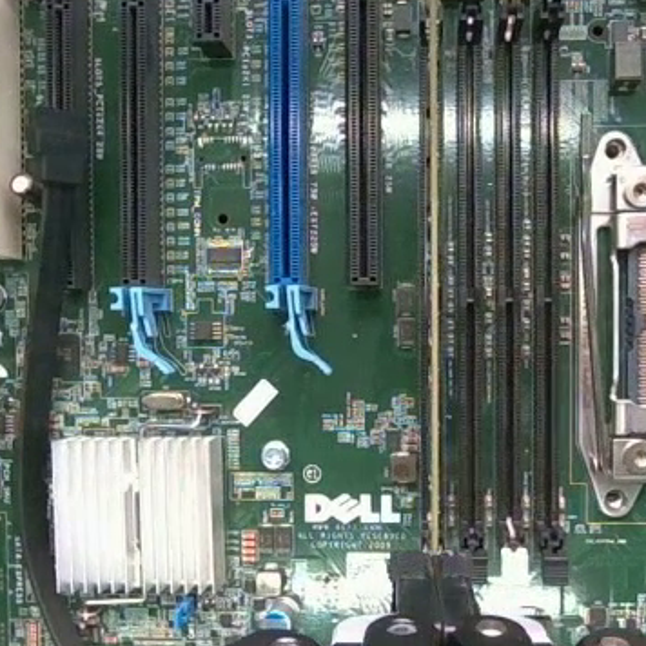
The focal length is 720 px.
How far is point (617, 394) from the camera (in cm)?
19.1
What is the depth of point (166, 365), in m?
0.18
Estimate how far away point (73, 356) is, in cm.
20.1
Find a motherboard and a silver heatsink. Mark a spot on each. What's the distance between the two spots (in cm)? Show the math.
Motherboard: pixel (568, 169), depth ≈ 19.3 cm
Silver heatsink: pixel (137, 499), depth ≈ 19.2 cm
Offset in the image plane ≈ 14.7 cm
Depth offset = 19.3 - 19.2 = 0.1 cm
Distance = √(offset in the image plane² + depth offset²) = √(14.7² + 0.1²) = 14.7 cm
